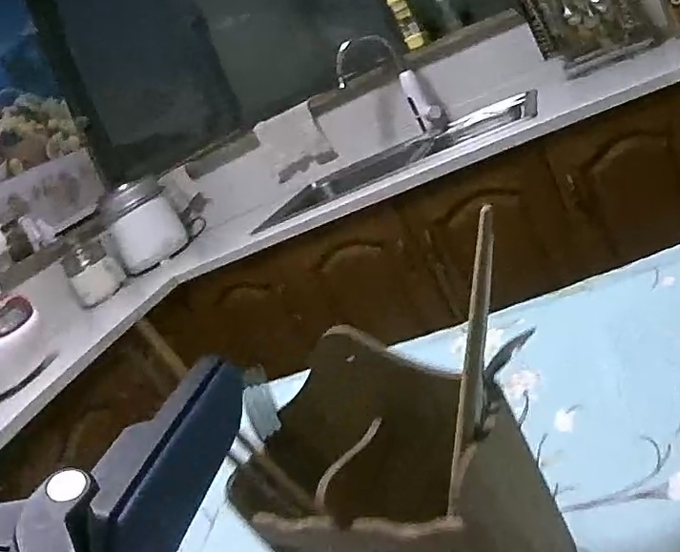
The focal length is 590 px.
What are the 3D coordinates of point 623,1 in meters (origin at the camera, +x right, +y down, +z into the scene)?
(0.734, -0.724, 1.300)

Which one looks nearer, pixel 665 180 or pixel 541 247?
pixel 665 180

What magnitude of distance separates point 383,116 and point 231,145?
584mm

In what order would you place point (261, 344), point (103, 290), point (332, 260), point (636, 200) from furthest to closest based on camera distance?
point (103, 290) → point (261, 344) → point (332, 260) → point (636, 200)

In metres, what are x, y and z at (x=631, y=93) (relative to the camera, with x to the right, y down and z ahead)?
(0.602, -0.375, 1.073)

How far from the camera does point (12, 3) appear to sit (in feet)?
6.87

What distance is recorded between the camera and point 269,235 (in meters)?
1.48

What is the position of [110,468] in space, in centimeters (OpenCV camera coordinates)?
(-3.8, 3.1, 8.7)

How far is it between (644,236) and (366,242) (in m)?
0.65

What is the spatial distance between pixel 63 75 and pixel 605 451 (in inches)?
102.22

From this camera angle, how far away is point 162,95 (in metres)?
2.25

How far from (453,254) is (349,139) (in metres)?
0.71

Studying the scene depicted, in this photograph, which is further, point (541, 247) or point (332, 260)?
point (332, 260)

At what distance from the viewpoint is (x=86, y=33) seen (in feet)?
7.41

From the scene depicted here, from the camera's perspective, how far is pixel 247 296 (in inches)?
62.67

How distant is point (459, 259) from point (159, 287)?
0.83 metres

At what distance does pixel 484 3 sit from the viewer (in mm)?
1692

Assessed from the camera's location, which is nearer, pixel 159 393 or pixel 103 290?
pixel 159 393

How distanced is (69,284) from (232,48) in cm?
105.0

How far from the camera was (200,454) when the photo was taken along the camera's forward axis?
103 millimetres

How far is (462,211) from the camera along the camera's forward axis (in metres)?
1.31

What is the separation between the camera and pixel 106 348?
4.491 feet

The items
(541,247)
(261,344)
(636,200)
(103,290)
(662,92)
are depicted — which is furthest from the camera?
(103,290)
